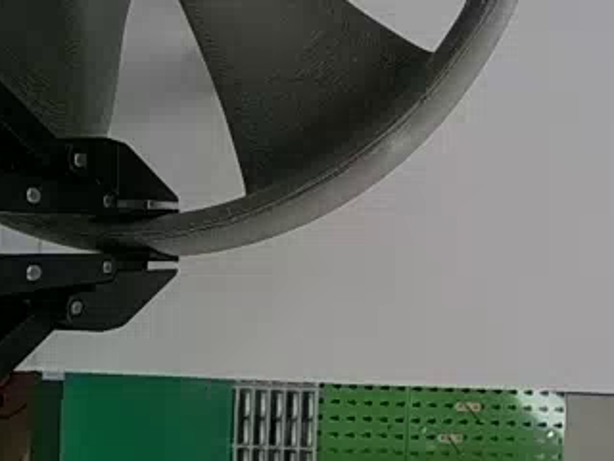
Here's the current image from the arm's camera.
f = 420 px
The camera is separated from point (396, 317) by 37.9 cm.
Checking point (396, 388) against point (519, 93), the one with less depth is point (519, 93).
The camera depth at point (480, 438) is 122.1 cm.
The Euclidean distance from point (519, 93) to point (561, 417) measures 124.1 cm.
Along the camera's viewing axis, point (509, 160) is 37.1 cm out.
